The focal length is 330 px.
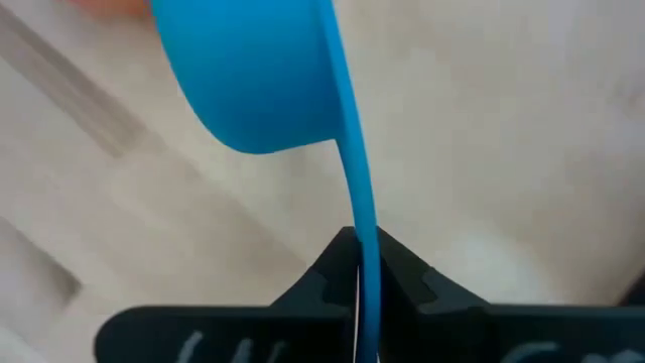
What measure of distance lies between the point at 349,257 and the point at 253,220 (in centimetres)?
12.0

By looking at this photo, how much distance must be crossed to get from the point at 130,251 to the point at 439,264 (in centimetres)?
18.1

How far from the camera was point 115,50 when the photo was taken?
18.8cm

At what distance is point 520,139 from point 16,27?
302 millimetres

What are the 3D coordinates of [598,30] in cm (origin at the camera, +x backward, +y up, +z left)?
(-19.7, 9.4, -16.7)

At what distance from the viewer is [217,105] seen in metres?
0.089

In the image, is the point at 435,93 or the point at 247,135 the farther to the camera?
the point at 435,93

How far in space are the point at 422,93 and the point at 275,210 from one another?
0.365ft

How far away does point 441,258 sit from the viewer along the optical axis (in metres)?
0.194

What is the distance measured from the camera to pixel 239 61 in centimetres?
8.0

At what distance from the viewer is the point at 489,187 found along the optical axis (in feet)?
0.639

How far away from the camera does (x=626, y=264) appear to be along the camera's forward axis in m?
0.197

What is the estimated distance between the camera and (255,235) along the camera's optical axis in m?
0.190

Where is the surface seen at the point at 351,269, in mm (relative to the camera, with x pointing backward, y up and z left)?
(-75, -20, -6)

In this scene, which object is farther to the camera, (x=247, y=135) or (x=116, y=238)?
(x=116, y=238)

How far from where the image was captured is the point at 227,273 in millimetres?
189
